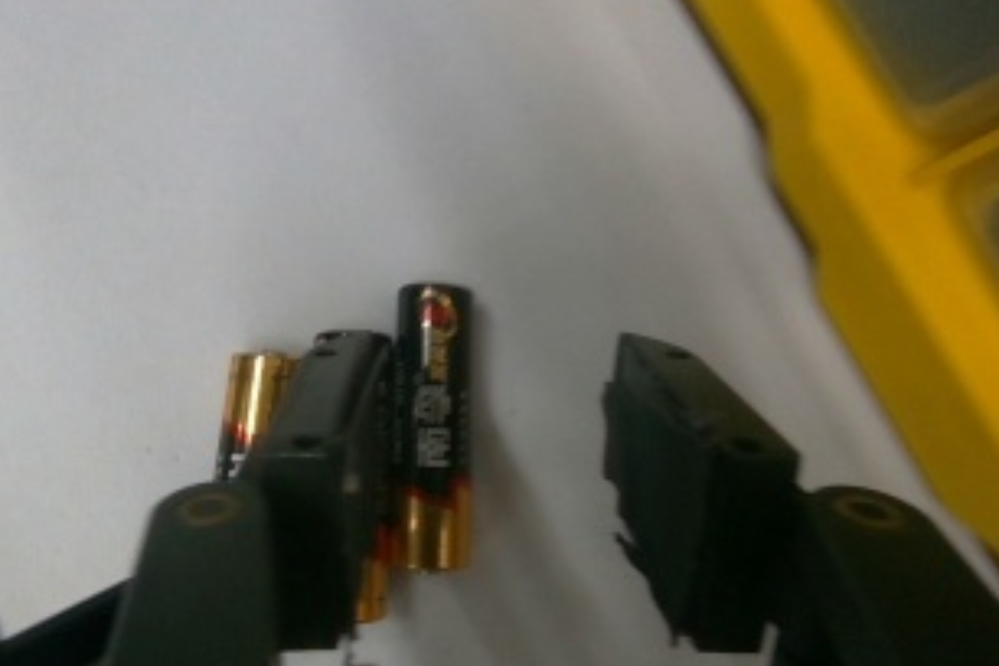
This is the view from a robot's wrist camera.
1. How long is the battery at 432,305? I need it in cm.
Estimated 4.7 centimeters.
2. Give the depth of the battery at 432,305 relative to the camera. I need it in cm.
I'd say 11.3 centimeters.
